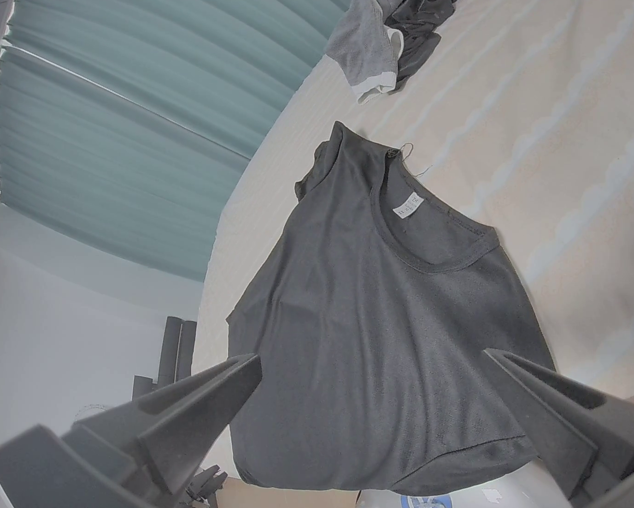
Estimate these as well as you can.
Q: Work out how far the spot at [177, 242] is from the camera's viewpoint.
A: approx. 224.9 cm
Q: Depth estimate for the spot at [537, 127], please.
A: approx. 13.0 cm
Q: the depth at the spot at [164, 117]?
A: approx. 138.5 cm
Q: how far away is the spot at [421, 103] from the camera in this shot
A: approx. 26.7 cm
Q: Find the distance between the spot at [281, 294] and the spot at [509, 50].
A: approx. 48.3 cm
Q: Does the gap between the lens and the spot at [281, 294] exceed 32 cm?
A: yes
